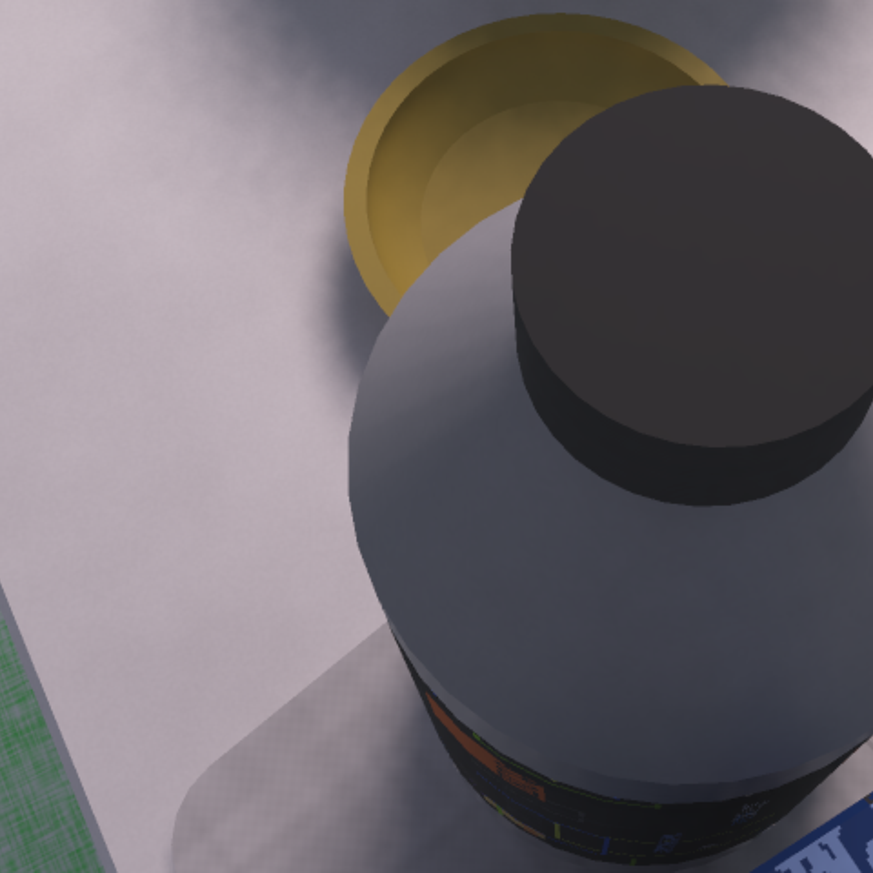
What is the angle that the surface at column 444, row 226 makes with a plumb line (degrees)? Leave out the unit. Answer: 90
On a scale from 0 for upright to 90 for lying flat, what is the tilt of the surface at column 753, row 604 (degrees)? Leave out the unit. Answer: 36
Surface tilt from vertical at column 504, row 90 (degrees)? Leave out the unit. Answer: 55
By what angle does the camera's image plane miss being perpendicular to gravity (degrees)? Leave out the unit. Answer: 22
